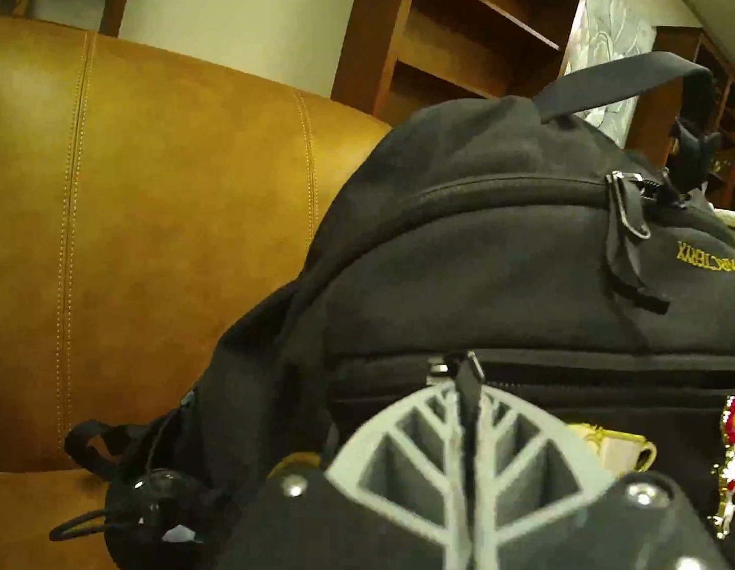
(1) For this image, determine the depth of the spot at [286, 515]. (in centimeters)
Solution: Roughly 8 cm from the viewpoint.
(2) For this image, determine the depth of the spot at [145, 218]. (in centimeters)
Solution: Roughly 56 cm from the viewpoint.
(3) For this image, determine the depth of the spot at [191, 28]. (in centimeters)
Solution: Roughly 149 cm from the viewpoint.
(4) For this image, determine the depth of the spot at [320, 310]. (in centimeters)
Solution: Roughly 16 cm from the viewpoint.
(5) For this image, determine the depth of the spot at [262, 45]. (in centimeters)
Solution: Roughly 161 cm from the viewpoint.
